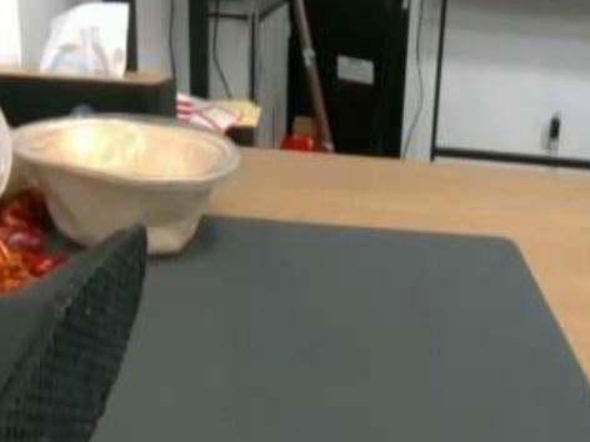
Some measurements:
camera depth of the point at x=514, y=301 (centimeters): 50.8
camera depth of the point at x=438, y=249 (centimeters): 59.7
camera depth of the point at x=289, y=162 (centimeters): 82.7
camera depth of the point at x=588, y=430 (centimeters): 36.6
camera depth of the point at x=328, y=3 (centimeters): 282.0
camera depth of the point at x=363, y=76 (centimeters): 287.7
